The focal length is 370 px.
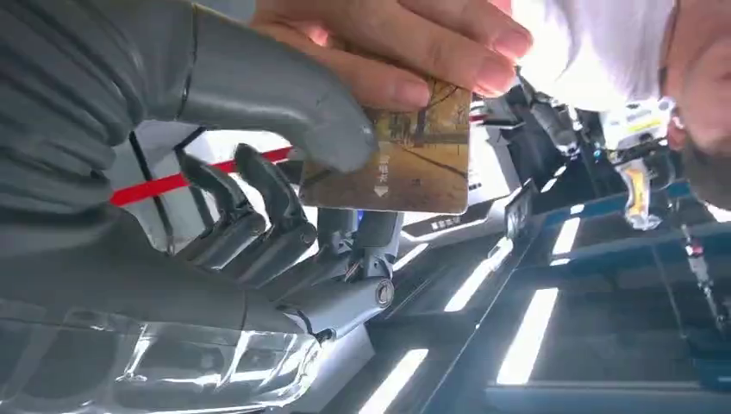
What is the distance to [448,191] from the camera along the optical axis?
119mm

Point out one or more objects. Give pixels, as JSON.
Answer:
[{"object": "card", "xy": [404, 155]}]
